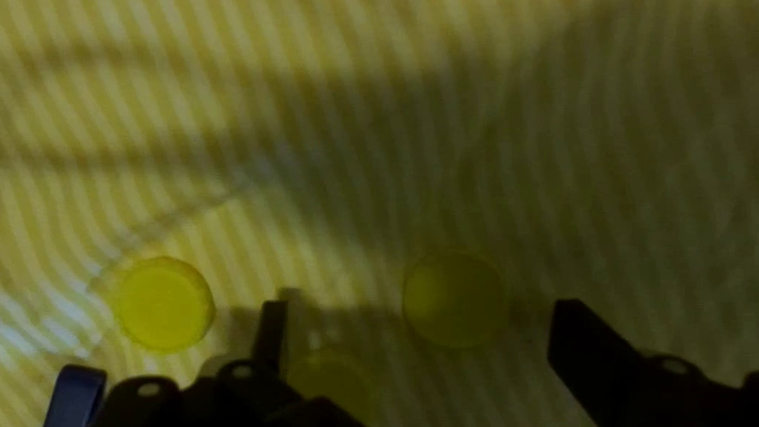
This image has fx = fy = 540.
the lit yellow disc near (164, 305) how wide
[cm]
I'd estimate 3 centimeters.
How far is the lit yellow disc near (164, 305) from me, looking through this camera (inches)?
About 7 inches from the camera.
